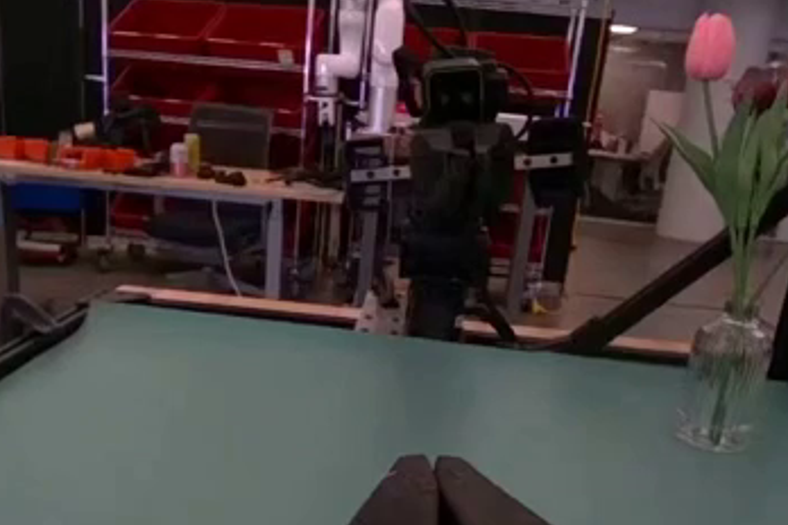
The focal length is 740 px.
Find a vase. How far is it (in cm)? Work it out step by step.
Position in the image: (727, 360)
Edge pixels: (689, 368), (759, 385)
Apparent size = √((759 - 689)² + (385 - 368)²) = 72 px
Real size ≈ 5.6 cm
Depth = focal length × real size / apparent size = 740 × 5.6 / 72 = 57.6 cm
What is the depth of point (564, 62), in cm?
460.0
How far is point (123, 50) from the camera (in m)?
4.11
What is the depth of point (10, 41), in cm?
417.2
